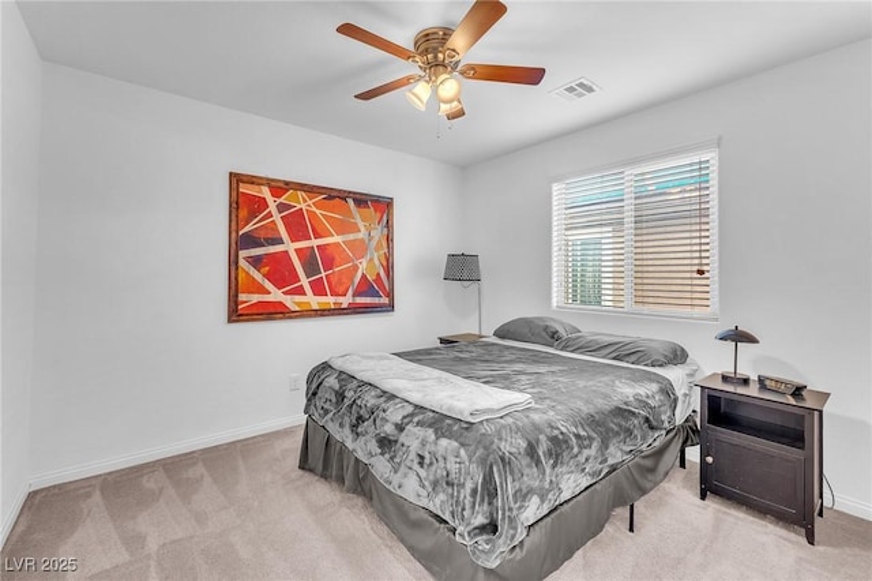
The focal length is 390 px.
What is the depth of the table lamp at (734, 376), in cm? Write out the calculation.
Opposite edges: (737, 325), (737, 383)
Real size ≈ 34.2 cm
Size in pixels = 383 - 325 = 58 px
Depth = focal length · real size / size in pixels = 390 · 34.2 / 58 = 230.0 cm
